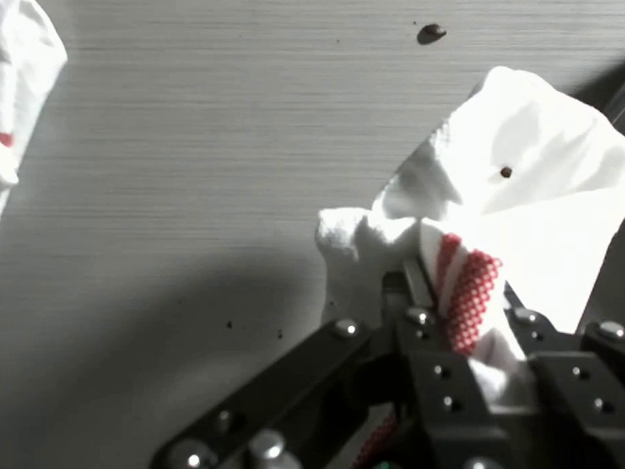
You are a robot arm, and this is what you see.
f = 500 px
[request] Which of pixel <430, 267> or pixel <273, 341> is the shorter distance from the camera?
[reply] Pixel <430, 267> sits closer.
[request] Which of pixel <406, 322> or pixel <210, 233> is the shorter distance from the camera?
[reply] Pixel <406, 322> sits closer.
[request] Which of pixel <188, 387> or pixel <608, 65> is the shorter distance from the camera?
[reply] Pixel <608, 65> sits closer.
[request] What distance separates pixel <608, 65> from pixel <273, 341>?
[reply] They're about 284 mm apart.
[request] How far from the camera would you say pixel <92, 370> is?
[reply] 413 mm from the camera.
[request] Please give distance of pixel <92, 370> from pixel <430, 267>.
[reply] Somewhere around 358 mm.
